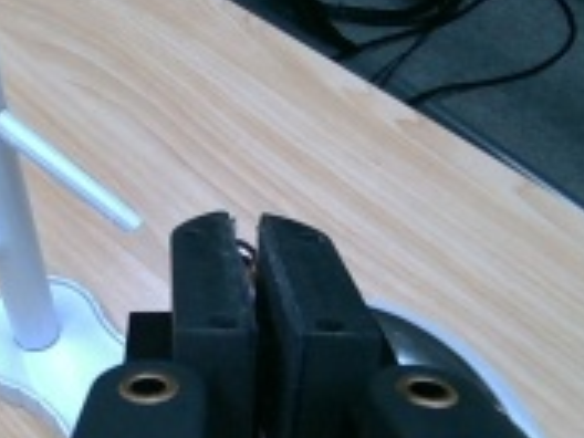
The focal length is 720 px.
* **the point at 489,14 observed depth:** 1690 millimetres
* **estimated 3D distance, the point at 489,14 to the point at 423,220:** 1431 millimetres
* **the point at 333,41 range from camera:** 1536 millimetres
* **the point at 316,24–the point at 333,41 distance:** 49 millimetres
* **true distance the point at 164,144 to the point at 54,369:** 155 millimetres
